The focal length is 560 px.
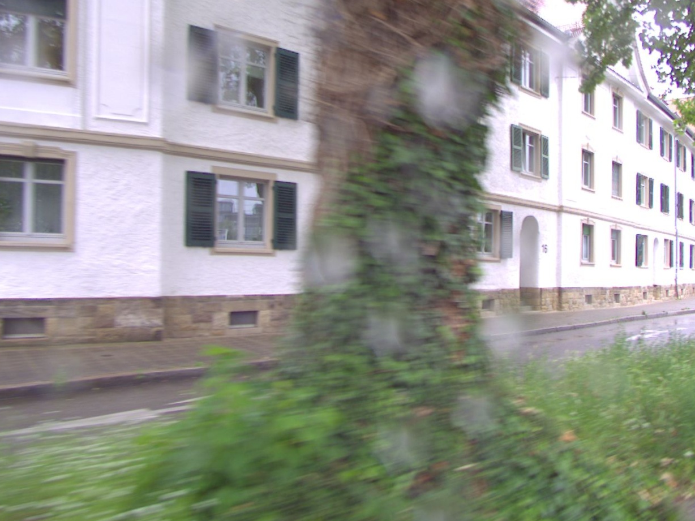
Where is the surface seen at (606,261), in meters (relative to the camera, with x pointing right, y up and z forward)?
(11.22, -0.06, 23.56)

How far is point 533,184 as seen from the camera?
19.6 meters

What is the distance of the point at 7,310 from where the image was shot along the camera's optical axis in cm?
1039

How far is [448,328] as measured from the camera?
13790 mm

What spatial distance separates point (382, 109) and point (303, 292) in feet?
3.34

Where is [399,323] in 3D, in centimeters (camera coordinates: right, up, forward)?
(142, -162, 1495)

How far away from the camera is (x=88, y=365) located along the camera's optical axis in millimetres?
8713

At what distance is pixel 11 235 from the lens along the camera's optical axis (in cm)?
1065

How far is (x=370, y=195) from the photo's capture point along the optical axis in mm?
2918

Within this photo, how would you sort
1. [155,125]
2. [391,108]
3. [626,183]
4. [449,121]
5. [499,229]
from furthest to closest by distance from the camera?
[626,183] → [499,229] → [155,125] → [449,121] → [391,108]

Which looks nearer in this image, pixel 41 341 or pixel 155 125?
pixel 41 341

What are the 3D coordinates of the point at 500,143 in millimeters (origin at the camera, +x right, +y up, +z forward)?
(5086, 3713, 18267)

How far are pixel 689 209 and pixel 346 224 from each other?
3830cm

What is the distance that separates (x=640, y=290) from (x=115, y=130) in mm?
24738

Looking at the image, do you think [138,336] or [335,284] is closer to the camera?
[335,284]

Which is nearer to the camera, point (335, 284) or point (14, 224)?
point (335, 284)

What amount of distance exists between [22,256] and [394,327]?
802 centimetres

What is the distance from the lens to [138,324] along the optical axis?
11.1 meters

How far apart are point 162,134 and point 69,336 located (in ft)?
13.6

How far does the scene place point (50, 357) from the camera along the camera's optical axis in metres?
9.21

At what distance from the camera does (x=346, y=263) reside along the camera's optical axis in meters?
2.84

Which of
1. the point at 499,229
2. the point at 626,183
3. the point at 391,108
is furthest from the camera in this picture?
the point at 626,183

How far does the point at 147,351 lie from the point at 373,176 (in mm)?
8218
